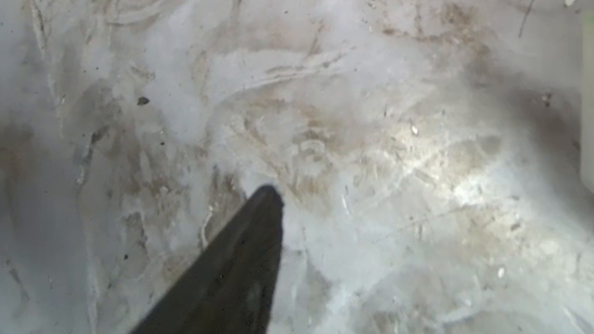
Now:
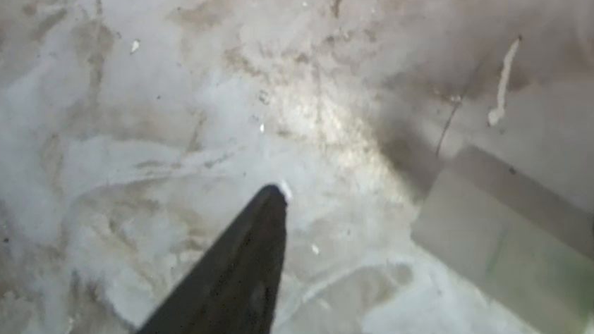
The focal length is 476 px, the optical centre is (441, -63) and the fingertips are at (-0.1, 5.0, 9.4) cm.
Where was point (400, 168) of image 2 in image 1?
[488, 51]
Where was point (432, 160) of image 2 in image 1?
[516, 42]
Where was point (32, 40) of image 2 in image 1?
out of view
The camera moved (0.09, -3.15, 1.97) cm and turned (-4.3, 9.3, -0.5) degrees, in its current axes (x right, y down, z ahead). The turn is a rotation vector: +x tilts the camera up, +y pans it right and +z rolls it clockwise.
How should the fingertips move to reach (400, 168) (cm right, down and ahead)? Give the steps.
Match in image 1: (488, 51)
Lens distortion: small
With the camera's turn undone = (488, 51) rotated by (4.3, -9.3, 0.5) degrees = (410, 14)
Parallax in y = 14 - 168 = -154 px
Pixels from centre = 14 - (-63) = 77 px
Depth = (focal length * move down - pixels from centre * move ahead) / parallax = (476 * (-3.15) - 77 * 1.97) / (-154) = (-1499.4 - 151.69) / (-154) = -1651.09 / (-154) = 10.7 cm
Right of the camera ~ -0.9 cm
Down from the camera ~ 4.9 cm
Offset = (right, down, depth) - fingertips = (-0.9, 4.9, 10.7) - (-0.1, 5.0, 9.4) = (-0.8, -0.1, 1.3) cm
Between the fingers? maybe
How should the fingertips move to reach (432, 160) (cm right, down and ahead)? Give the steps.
Match in image 1: (516, 42)
Lens distortion: small
With the camera's turn undone = (516, 42) rotated by (4.3, -9.3, 0.5) degrees = (437, 4)
Parallax in y = 4 - 160 = -156 px
Pixels from centre = 4 - (-63) = 67 px
Depth = (focal length * move down - pixels from centre * move ahead) / parallax = (476 * (-3.15) - 67 * 1.97) / (-156) = (-1499.4 - 131.99) / (-156) = -1631.39 / (-156) = 10.5 cm
Right of the camera ~ -0.2 cm
Down from the camera ~ 4.6 cm
Offset = (right, down, depth) - fingertips = (-0.2, 4.6, 10.5) - (-0.1, 5.0, 9.4) = (-0.1, -0.4, 1.1) cm
Between the fingers? maybe
